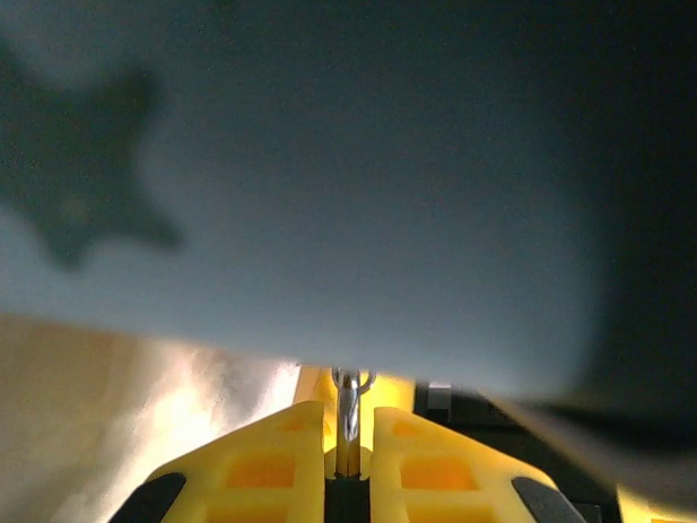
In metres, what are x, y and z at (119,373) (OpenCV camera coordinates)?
(-0.043, 0.021, 0.083)

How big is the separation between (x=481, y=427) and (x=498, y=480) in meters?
0.091

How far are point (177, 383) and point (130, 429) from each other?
0.060 feet

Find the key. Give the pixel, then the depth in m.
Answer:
[348,400], 0.085 m

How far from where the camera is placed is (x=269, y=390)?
0.614 feet

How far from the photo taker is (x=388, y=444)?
71 millimetres

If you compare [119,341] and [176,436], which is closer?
[119,341]

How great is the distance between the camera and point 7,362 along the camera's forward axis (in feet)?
0.191

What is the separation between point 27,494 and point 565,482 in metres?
0.133

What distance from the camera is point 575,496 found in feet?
0.419

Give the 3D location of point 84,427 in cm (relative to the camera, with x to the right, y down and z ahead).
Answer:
(-4.5, 2.8, 7.5)

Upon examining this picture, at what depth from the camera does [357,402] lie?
86 mm

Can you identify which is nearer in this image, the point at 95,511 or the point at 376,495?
the point at 376,495

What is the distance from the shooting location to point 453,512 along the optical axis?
0.058 meters

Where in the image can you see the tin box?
[330, 191]

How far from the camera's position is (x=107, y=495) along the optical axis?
84mm

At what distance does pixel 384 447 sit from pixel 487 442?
0.293 feet

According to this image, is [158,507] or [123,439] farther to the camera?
[123,439]

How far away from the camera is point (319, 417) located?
0.081 metres
